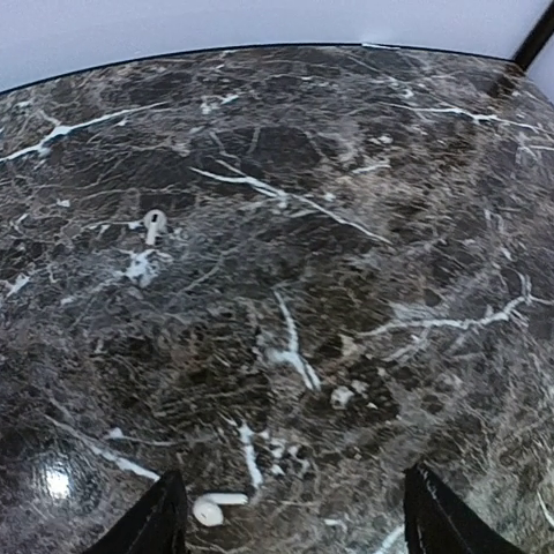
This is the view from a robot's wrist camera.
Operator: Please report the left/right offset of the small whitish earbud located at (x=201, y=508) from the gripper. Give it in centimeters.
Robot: Measured left/right from the fingertips, the small whitish earbud located at (x=201, y=508) sits 2.3 centimeters left.
